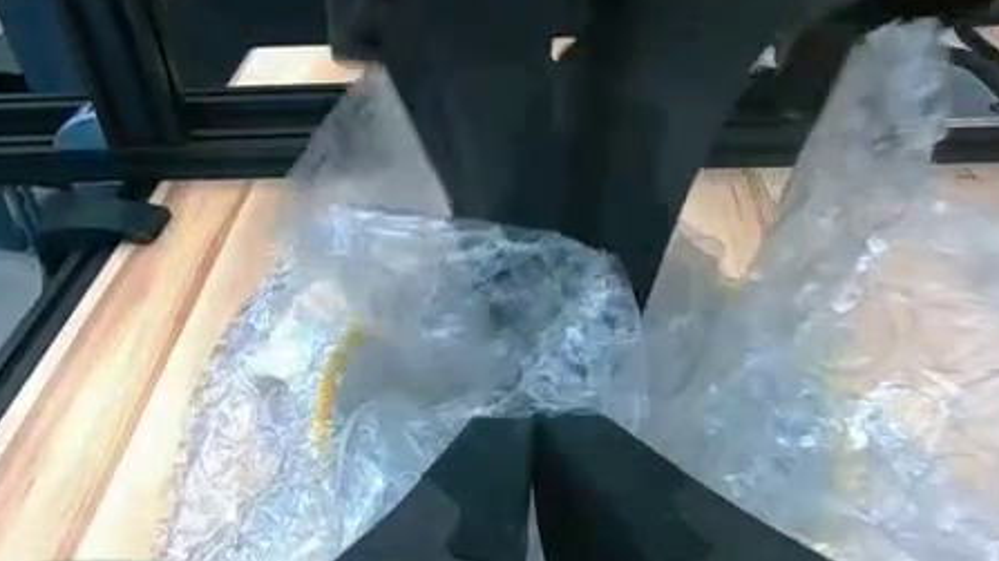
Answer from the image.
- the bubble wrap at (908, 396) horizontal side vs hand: right
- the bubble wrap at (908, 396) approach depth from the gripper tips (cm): 12
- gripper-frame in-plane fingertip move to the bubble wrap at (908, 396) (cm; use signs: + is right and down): (14, 6)
